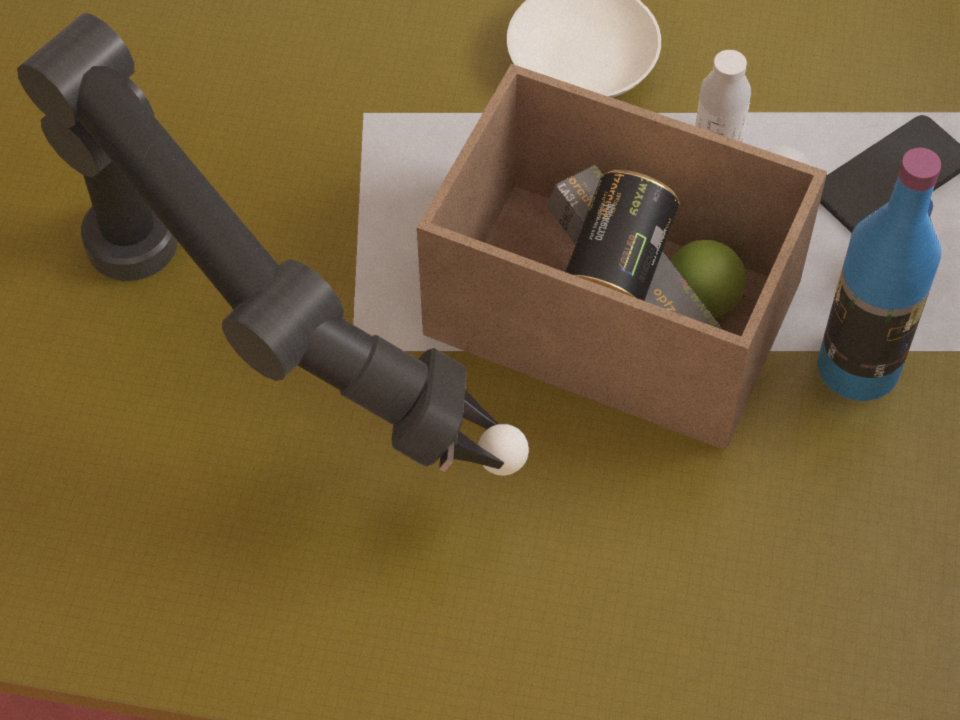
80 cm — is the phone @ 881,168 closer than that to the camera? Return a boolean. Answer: False
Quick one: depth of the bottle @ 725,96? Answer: 177 cm.
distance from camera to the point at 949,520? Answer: 165 cm.
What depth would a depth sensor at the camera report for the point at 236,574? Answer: 163 cm.
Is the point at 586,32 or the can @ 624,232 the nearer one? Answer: The can @ 624,232.
